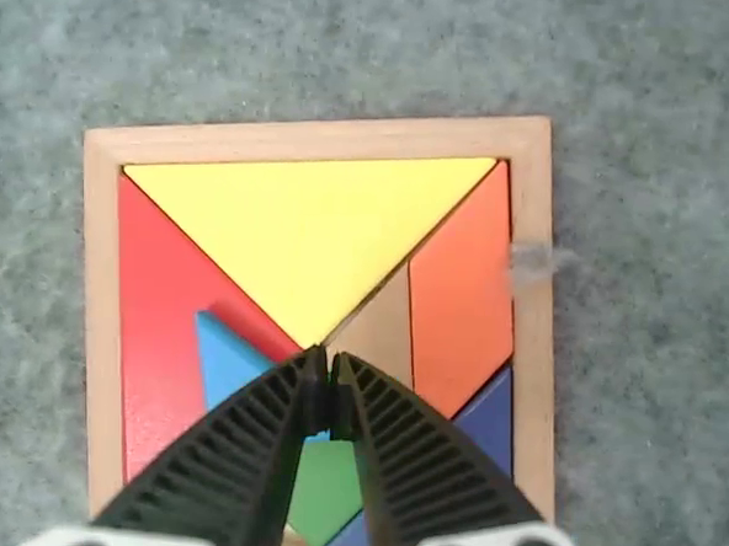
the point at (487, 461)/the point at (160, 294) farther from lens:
the point at (160, 294)
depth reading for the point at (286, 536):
15.3 cm
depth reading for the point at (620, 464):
15.1 cm
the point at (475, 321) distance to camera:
14.9 cm
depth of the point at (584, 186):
15.3 cm
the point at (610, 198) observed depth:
15.2 cm
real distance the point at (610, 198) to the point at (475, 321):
5.0 cm
